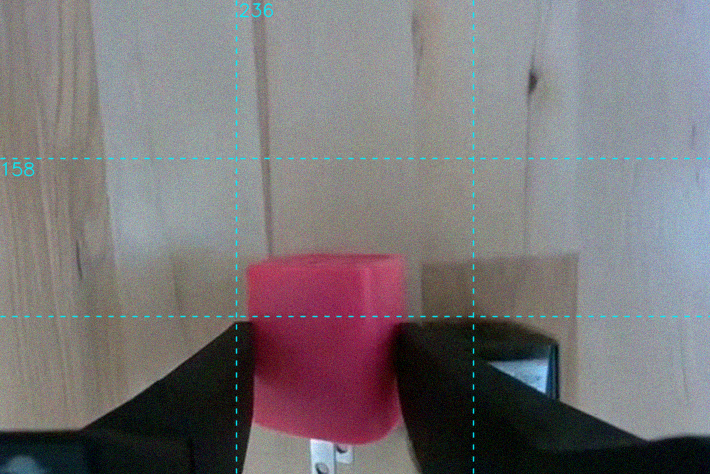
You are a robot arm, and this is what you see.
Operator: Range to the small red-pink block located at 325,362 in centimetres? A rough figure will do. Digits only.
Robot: 10
